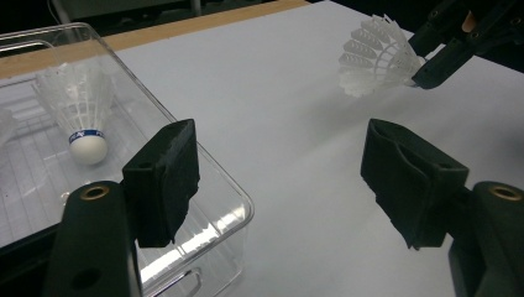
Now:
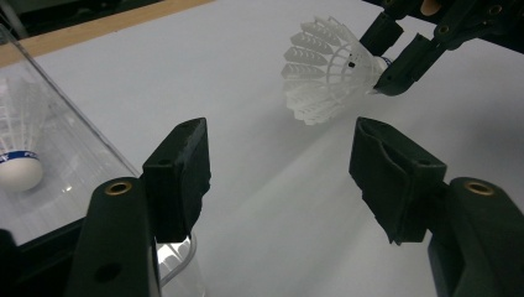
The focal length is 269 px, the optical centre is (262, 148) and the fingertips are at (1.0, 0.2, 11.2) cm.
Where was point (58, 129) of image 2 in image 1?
[118, 116]
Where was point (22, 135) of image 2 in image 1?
[95, 117]
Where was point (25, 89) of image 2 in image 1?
[101, 79]
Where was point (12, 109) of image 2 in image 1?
[91, 94]
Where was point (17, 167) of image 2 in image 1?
[89, 143]
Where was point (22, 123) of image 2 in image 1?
[96, 107]
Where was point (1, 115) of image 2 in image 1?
[82, 98]
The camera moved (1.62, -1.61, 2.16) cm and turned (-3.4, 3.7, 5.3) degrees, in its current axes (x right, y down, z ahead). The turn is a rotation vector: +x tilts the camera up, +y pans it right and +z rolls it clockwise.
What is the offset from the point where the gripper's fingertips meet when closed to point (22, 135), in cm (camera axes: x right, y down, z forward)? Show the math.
Same point in image 1: (95, 117)
Lens distortion: small
Without the rotation = (95, 117) rotated by (3.4, -3.7, -5.3) degrees = (66, 116)
Parallax in x = 66 − 22 = 44 px
Pixels from centre = 66 − 262 = -196 px
Depth = (focal length × move right − pixels from centre × move ahead) / parallax = (269 × 1.62 − (-196) × 2.16) / 44 = (435.78 − (-423.36)) / 44 = 859.14 / 44 = 19.5 cm
Right of the camera = (x − centre x) × depth / focal length = (22 − 262) × 19.5 / 269 = -17.4 cm
Down from the camera = (y − centre y) × depth / focal length = (135 − 148) × 19.5 / 269 = -0.9 cm
Offset = (right, down, depth) − fingertips = (-17.4, -0.9, 19.5) − (1.0, 0.2, 11.2) = (-18.4, -1.1, 8.3) cm
Between the fingers? no
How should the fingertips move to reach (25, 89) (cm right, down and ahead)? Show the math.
Same point in image 1: (101, 79)
Lens distortion: small
Without the rotation = (101, 79) rotated by (3.4, -3.7, -5.3) degrees = (67, 75)
Parallax in x = 67 − 25 = 42 px
Pixels from centre = 67 − 262 = -195 px
Depth = (focal length × move right − pixels from centre × move ahead) / parallax = (269 × 1.62 − (-195) × 2.16) / 42 = (435.78 − (-421.2)) / 42 = 856.98 / 42 = 20.4 cm
Right of the camera ≈ -18.2 cm
Down from the camera ≈ -4.5 cm
Offset = (right, down, depth) − fingertips = (-18.2, -4.5, 20.4) − (1.0, 0.2, 11.2) = (-19.2, -4.7, 9.2) cm
Between the fingers? no
